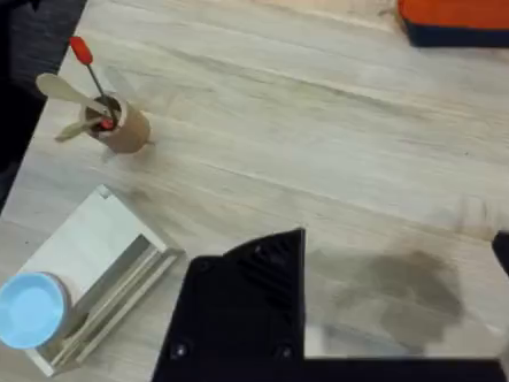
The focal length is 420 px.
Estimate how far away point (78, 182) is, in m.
0.538
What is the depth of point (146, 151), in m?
0.538
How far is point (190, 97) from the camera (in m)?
0.547
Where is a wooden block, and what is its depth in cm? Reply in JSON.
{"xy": [98, 276], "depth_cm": 45.4}
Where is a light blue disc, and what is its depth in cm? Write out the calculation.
Position in the image: (28, 310)
Edges: (30, 272), (30, 348)
Apparent size = 348 - 272 = 76 px
Physical size: about 7.7 cm
Distance = focal length * physical size / apparent size = 420 * 7.7 / 76 = 42.6 cm
